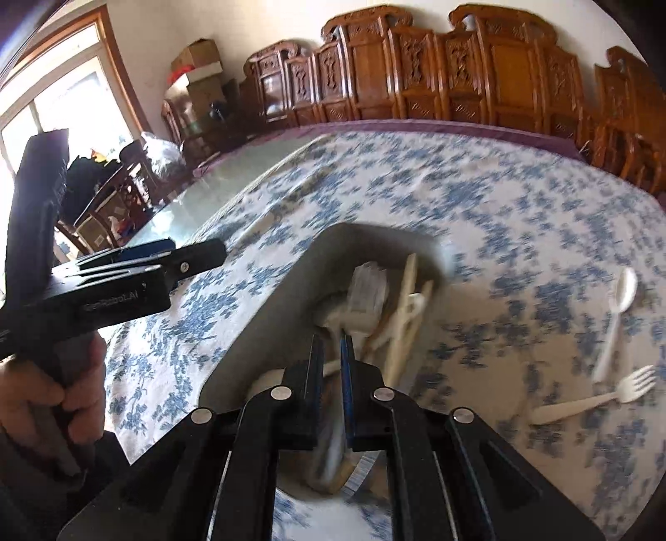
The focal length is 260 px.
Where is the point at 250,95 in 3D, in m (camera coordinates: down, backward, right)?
(-1.340, -1.436, -0.584)

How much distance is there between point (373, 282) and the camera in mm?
222

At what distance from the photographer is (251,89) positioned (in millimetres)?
1400

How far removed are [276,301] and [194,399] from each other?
13.3cm

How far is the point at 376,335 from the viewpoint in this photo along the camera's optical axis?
0.668 feet

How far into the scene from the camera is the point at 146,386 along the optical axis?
0.226 meters

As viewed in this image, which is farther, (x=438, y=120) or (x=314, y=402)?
(x=438, y=120)

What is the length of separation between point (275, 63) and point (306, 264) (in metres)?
1.720

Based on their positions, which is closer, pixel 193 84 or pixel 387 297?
pixel 387 297

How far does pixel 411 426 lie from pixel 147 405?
289 millimetres

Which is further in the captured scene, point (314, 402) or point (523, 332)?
point (523, 332)

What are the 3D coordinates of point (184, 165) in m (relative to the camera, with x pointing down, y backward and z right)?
(-0.795, -1.433, -1.014)

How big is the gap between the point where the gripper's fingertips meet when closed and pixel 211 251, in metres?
0.094

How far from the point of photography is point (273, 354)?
0.211 m

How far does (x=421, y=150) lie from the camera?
0.448 m

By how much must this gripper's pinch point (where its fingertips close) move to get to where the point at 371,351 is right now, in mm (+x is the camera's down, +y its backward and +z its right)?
(20, -69, 31)

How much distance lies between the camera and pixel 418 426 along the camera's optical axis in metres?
0.063

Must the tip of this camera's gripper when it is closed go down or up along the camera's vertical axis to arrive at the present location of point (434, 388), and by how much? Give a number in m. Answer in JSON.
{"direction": "down", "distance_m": 0.043}

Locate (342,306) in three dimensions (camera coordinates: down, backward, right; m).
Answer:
(0.023, -0.230, 0.010)

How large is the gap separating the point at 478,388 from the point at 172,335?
317mm

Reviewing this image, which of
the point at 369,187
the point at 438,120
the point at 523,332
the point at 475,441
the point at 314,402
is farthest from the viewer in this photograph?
the point at 438,120

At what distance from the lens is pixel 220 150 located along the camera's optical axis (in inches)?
58.93

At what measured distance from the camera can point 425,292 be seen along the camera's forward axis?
210 millimetres

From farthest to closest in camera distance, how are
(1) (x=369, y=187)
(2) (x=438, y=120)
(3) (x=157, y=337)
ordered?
(2) (x=438, y=120) → (1) (x=369, y=187) → (3) (x=157, y=337)

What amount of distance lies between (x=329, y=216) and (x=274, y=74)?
5.187 ft

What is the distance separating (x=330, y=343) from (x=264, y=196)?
35.0 cm

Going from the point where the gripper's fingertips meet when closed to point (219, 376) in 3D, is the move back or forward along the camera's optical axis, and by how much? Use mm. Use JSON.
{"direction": "forward", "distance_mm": 35}
